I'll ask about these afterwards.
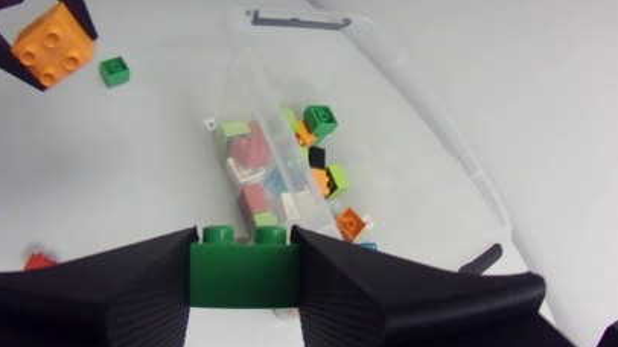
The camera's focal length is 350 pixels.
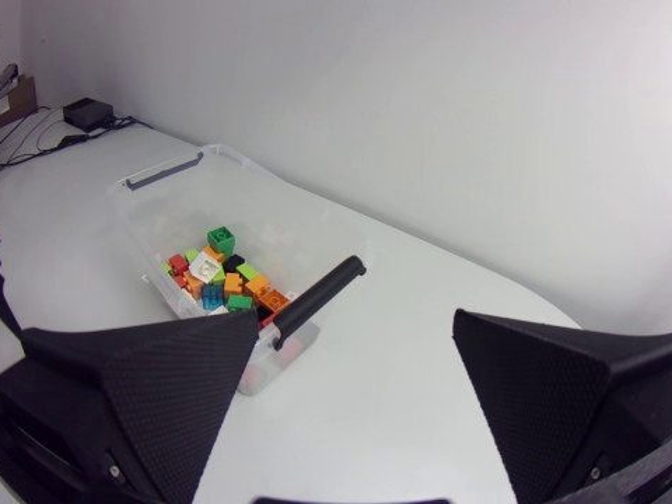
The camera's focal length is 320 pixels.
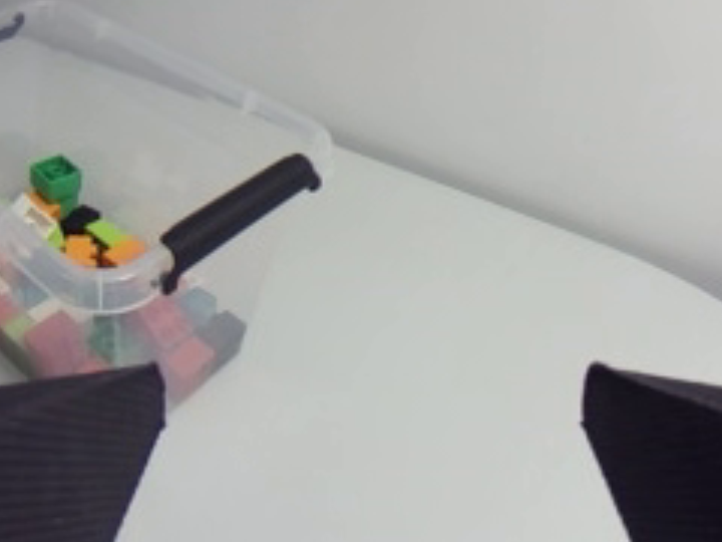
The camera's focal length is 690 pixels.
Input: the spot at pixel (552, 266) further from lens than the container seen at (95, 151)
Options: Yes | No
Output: Yes
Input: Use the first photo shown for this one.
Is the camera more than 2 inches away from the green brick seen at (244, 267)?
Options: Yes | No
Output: Yes
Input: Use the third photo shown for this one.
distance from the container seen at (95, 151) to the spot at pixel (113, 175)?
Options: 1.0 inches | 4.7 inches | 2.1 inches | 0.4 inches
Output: 1.0 inches
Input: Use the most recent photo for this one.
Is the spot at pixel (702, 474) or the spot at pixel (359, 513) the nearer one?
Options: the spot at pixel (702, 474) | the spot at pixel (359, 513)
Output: the spot at pixel (702, 474)
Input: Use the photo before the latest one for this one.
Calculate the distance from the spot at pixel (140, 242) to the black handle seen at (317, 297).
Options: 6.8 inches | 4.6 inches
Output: 6.8 inches
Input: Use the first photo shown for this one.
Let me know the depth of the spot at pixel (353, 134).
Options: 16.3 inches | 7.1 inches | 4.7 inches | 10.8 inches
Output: 16.3 inches
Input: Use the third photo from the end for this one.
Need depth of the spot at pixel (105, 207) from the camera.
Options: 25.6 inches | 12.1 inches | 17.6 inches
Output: 12.1 inches
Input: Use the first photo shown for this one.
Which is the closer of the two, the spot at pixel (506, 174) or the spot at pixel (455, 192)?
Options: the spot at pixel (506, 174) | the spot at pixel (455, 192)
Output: the spot at pixel (455, 192)
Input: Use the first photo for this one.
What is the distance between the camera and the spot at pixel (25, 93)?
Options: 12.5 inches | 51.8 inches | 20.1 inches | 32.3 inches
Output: 12.5 inches
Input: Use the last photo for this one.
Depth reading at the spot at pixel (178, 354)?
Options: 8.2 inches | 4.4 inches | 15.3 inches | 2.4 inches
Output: 15.3 inches
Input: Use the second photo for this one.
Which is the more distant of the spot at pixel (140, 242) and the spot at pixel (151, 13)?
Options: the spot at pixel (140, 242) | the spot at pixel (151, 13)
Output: the spot at pixel (151, 13)
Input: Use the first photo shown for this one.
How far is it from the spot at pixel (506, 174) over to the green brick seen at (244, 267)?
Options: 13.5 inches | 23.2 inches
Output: 23.2 inches
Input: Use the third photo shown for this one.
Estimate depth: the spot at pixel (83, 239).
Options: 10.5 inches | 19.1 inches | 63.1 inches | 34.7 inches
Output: 19.1 inches
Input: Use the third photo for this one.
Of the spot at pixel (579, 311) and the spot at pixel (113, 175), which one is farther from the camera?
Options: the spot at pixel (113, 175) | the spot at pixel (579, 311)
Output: the spot at pixel (579, 311)
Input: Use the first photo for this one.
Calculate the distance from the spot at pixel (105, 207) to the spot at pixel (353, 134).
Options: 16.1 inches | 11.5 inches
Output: 11.5 inches
